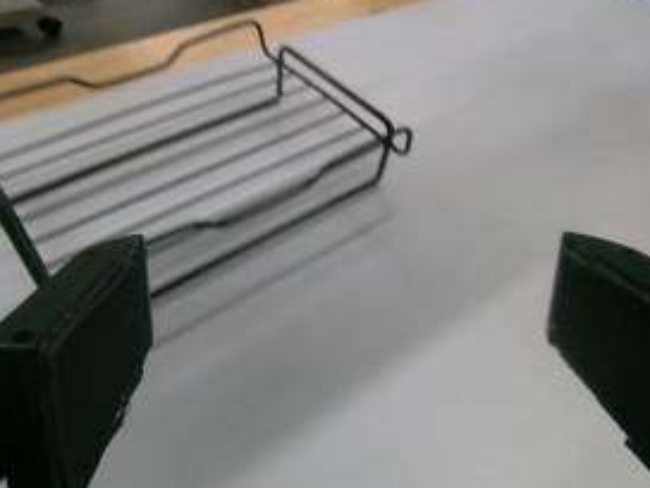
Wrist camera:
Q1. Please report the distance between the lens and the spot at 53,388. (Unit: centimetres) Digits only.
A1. 6.3

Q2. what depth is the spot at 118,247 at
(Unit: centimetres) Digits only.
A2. 8.8

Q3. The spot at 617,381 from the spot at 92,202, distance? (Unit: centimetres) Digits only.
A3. 28.6

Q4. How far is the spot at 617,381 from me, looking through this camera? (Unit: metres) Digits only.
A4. 0.081

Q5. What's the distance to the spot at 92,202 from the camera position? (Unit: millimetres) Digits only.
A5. 297

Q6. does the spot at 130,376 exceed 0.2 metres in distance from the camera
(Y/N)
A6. N

